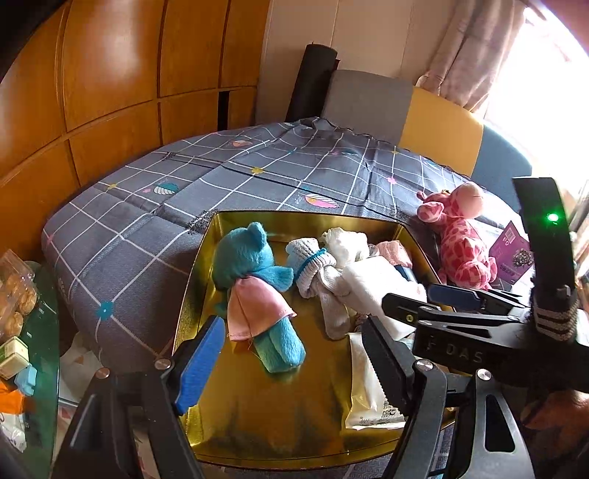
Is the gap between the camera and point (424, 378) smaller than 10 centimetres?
yes

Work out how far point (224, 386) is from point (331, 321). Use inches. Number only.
4.9

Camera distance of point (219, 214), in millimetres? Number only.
285

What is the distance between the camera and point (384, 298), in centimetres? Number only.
16.7

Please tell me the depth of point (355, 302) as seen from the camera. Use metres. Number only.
0.234

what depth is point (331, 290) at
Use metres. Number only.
0.232

